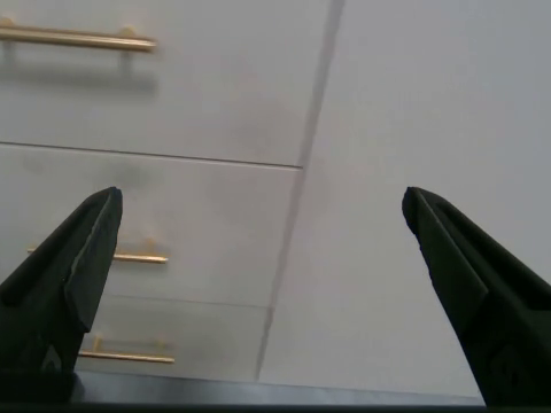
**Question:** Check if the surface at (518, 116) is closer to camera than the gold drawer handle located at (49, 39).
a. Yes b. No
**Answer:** b

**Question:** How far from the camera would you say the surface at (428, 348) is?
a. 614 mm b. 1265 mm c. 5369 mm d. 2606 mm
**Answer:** a

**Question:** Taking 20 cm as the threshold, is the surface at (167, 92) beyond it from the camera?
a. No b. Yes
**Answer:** b

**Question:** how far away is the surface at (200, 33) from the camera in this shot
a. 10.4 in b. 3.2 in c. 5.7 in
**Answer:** a

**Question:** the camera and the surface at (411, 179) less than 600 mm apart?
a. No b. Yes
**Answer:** b

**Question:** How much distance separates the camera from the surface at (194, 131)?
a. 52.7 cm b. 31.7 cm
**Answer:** b

